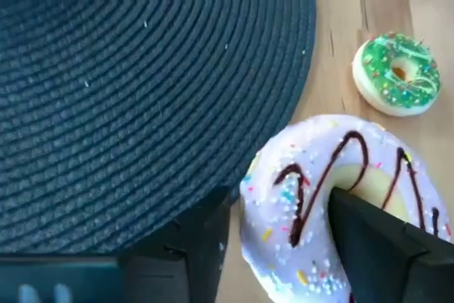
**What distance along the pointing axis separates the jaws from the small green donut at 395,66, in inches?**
2.3 inches from the fingertips.

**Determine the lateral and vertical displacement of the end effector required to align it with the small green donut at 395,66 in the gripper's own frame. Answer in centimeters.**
Go 6.4 centimeters right and 5.0 centimeters up.

